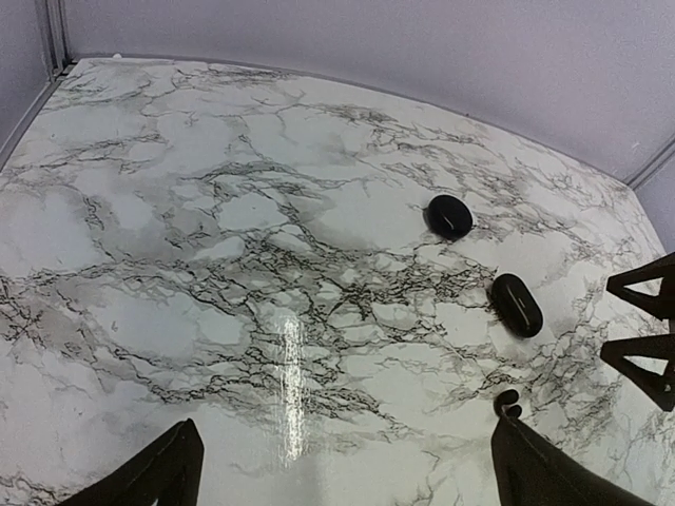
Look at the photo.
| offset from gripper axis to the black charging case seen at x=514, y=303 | 155 millimetres to the right, then 74 millimetres down. |
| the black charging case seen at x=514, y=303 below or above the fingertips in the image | Above. |
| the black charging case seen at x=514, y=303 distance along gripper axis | 196 millimetres. |
